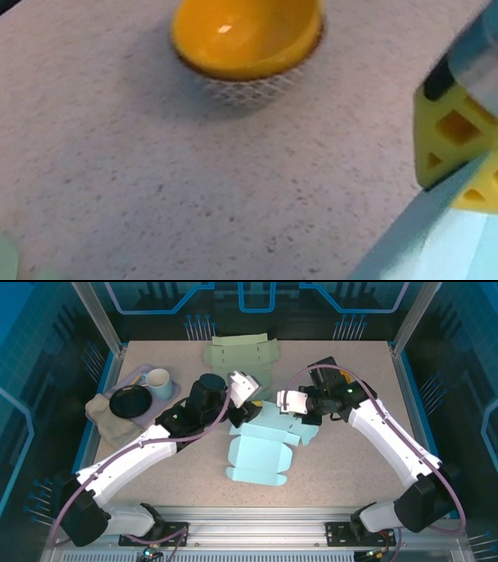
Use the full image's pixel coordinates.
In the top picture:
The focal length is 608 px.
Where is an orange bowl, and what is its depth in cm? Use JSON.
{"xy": [246, 22], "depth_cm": 48.7}
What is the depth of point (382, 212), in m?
0.417
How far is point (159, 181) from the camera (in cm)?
45.9
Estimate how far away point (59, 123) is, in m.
0.511
